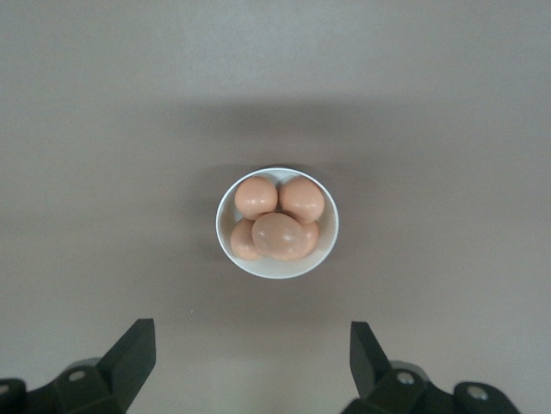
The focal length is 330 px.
Question: Say whether the tan-orange egg at (280, 239) is less than 7.3 centimeters from the pincer tips.
Options: No | Yes
Answer: No

Question: Report the distance the bowl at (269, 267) lies ahead of the fingertips along the gripper's heading.
Options: 8.7 centimeters | 18.4 centimeters
Answer: 18.4 centimeters

Question: From the jaws, how far left or right is the bowl?
Answer: 0.3 centimeters to the right.

